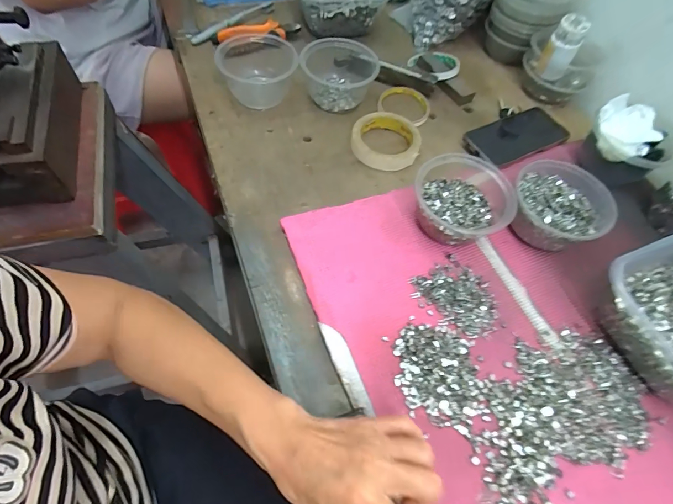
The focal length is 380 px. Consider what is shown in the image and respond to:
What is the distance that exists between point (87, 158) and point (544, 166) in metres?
0.619

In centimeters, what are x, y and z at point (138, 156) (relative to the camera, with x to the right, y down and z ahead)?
(-38.9, -18.7, 74.0)

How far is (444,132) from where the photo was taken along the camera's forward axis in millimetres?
582

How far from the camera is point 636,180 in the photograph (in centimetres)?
52.6

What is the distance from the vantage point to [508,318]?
421 millimetres

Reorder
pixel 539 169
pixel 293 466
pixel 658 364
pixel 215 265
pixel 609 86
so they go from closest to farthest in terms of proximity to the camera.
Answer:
pixel 293 466 → pixel 658 364 → pixel 539 169 → pixel 609 86 → pixel 215 265

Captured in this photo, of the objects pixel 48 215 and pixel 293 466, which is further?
pixel 48 215

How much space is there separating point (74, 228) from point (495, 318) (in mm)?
527

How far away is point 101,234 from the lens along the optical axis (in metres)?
0.505

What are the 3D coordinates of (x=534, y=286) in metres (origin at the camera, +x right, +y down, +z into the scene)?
(0.235, 0.042, 0.450)

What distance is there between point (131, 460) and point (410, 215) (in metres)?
0.424

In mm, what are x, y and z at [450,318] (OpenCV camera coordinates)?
(124, 73, 413)

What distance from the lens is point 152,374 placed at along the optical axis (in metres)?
0.325

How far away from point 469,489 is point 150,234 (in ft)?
3.213

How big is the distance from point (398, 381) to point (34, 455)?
0.287 metres

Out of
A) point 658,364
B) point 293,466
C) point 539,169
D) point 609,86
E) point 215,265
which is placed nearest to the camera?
point 293,466

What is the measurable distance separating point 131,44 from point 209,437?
79.2cm

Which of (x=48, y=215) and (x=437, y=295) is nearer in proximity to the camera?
(x=437, y=295)

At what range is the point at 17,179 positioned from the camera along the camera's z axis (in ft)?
1.487

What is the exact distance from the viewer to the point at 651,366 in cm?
37.0

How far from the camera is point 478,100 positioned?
0.630m

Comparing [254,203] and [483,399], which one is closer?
[483,399]

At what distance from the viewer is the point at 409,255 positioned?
0.456 meters
